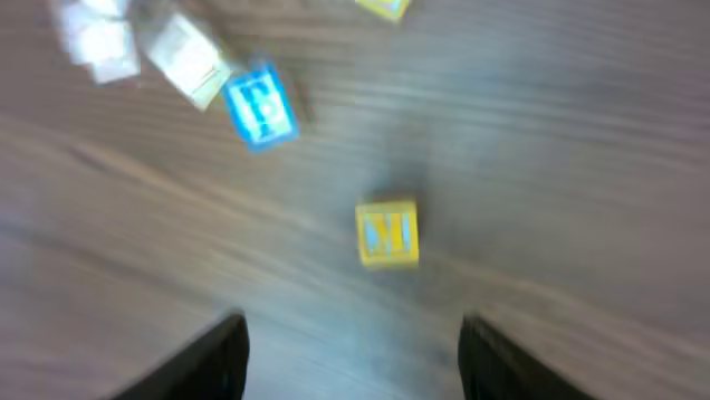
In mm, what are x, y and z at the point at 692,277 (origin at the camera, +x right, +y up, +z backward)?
(191, -44, -205)

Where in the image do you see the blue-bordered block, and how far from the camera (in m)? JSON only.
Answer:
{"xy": [262, 105], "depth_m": 0.196}

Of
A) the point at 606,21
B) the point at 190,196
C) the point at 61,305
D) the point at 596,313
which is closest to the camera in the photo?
the point at 606,21

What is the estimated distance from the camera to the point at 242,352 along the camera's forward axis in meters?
0.090

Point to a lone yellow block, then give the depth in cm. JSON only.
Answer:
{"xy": [387, 232], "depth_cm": 19.2}

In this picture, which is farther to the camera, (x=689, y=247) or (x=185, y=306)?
(x=185, y=306)

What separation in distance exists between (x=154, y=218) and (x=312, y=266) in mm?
117

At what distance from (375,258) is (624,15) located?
0.186 metres

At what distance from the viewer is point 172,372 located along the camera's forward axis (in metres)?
0.062

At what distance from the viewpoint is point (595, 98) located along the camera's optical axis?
0.200 meters

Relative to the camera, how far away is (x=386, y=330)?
0.773ft

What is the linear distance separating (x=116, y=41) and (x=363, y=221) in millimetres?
177

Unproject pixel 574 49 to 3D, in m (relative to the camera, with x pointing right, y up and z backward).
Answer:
(0.121, 0.083, -0.199)

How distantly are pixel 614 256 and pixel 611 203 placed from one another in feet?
0.102

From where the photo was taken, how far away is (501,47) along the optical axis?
204 mm

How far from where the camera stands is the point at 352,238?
0.757 feet

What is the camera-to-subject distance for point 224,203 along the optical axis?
241 millimetres

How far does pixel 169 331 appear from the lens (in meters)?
0.261

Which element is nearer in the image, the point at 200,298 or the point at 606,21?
the point at 606,21
